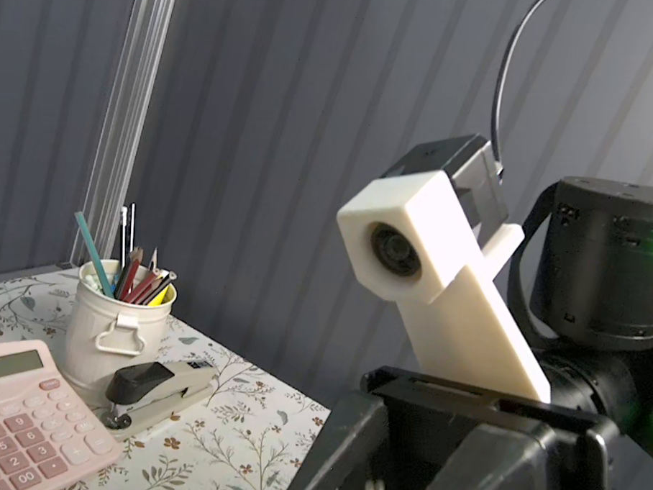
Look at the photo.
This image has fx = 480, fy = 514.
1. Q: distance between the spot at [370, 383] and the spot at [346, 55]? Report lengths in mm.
Somewhere around 541 millimeters.
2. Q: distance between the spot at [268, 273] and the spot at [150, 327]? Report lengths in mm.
Somewhere around 254 millimeters.
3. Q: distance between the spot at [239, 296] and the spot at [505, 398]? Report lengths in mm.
Somewhere around 616 millimeters.
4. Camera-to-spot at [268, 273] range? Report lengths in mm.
I'd estimate 731 millimeters.
